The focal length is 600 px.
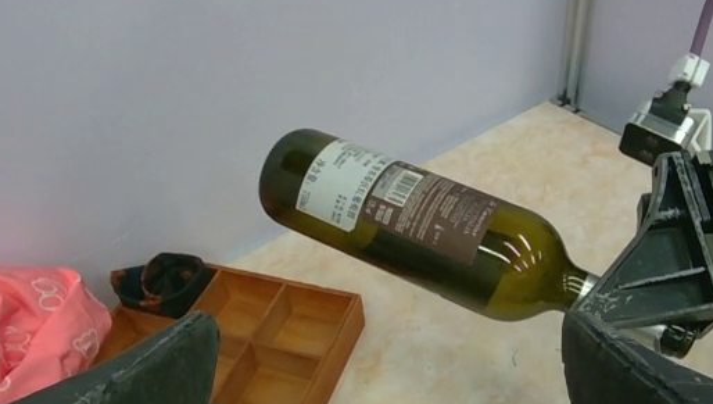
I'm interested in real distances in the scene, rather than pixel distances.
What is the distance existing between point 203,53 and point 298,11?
12.0cm

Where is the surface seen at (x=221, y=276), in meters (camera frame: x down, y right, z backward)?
(0.087, -0.154, -0.693)

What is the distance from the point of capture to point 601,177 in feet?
2.71

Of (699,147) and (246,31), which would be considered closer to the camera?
(699,147)

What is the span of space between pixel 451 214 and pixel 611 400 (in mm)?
256

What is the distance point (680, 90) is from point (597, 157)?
0.50 meters

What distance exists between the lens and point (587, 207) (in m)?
0.78

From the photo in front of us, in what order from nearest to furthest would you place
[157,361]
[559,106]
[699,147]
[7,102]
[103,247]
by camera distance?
[157,361]
[699,147]
[7,102]
[103,247]
[559,106]

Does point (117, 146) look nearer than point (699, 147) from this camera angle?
No

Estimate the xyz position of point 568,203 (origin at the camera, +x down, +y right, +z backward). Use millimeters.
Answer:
(2, 283, -789)

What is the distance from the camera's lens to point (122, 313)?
0.67 m

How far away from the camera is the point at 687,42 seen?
0.83 meters

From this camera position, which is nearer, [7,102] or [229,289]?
[7,102]

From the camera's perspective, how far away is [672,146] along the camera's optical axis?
0.39m

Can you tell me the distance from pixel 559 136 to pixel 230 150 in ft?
1.64

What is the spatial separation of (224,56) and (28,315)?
12.92 inches

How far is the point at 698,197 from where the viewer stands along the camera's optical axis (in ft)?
1.10

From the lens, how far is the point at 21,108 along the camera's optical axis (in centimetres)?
58.3

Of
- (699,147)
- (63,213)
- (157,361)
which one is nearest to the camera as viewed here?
(157,361)

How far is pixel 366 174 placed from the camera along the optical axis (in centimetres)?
39.2

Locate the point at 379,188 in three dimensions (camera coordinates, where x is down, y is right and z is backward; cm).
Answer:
(-0.8, 1.5, -38.4)

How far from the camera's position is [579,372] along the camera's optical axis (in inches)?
5.10

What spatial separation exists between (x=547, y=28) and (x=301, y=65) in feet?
1.43
